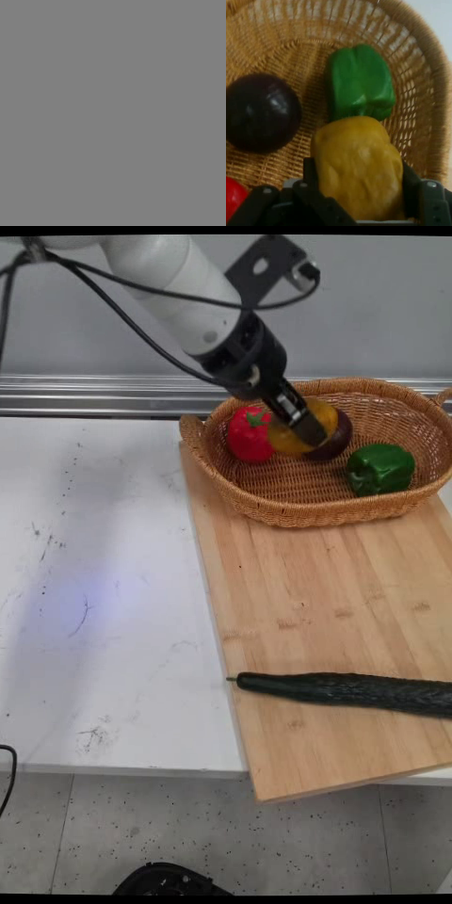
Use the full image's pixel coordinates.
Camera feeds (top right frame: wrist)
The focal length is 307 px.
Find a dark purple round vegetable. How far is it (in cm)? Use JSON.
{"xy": [259, 113], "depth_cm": 26.9}
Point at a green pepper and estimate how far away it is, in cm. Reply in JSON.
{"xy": [361, 82], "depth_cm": 29.7}
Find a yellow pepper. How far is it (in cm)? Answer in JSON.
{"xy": [359, 166], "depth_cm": 15.6}
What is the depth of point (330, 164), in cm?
16.1
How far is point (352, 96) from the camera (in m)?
0.292
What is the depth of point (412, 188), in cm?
14.7
